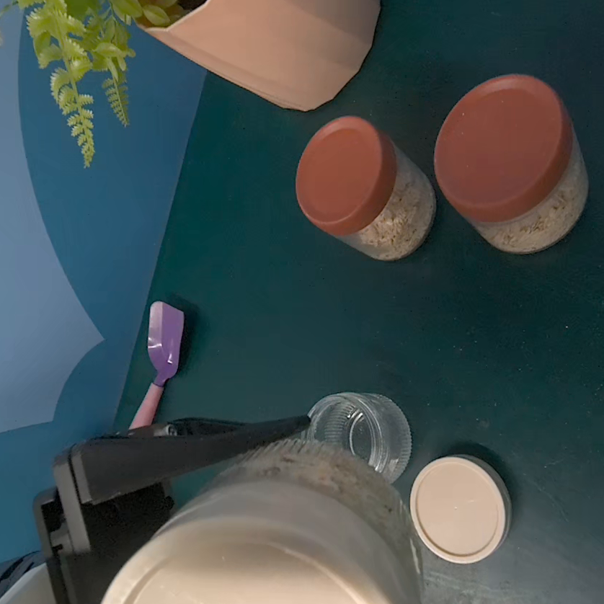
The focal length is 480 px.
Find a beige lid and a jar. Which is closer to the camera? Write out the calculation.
Beige lid: pixel (461, 510), depth ≈ 39.3 cm
Jar: pixel (365, 194), depth ≈ 35.6 cm
Comparison: 35.6 < 39.3
Answer: jar
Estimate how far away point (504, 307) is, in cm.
40.2
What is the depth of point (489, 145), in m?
0.304
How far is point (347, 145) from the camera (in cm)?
36.6
